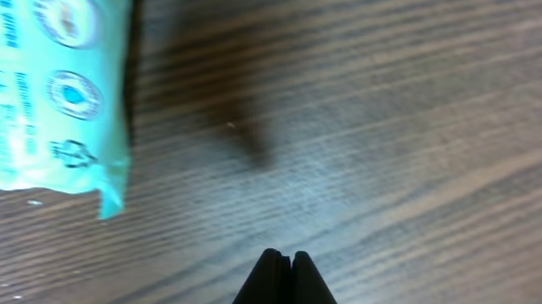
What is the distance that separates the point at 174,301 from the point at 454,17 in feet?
0.500

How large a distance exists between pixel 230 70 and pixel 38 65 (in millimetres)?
48

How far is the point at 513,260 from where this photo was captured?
150 mm

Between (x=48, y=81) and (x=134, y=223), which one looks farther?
(x=134, y=223)

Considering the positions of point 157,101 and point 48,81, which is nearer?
point 48,81

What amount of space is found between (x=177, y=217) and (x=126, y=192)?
0.020 meters

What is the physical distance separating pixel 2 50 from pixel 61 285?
3.91 inches

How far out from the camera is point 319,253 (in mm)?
136

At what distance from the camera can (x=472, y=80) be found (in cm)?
10.9

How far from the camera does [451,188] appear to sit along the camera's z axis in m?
0.128

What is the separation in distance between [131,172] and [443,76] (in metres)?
0.112

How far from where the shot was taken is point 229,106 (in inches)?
4.19

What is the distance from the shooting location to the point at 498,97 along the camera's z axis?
0.369 feet

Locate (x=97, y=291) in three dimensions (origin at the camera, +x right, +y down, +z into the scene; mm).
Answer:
(-71, 57, 134)

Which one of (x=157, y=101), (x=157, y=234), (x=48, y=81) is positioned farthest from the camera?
(x=157, y=234)

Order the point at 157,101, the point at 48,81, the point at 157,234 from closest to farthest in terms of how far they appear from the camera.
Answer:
the point at 48,81, the point at 157,101, the point at 157,234

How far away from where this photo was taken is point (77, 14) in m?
0.070

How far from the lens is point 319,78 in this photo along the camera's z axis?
0.105 metres

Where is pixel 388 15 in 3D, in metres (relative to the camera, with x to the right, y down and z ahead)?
(0.036, -0.042, 0.098)

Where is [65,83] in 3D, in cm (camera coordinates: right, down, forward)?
(-4.8, -1.6, 7.8)

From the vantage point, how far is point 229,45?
9.8 centimetres

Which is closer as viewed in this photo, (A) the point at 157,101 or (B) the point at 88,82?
(B) the point at 88,82

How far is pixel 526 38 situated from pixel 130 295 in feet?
0.584
